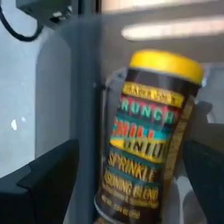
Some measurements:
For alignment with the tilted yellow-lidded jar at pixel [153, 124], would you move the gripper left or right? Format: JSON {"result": "right"}
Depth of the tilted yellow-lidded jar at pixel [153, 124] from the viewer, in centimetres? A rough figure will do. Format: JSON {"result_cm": 11}
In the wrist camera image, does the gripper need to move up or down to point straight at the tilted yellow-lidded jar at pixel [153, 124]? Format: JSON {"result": "up"}
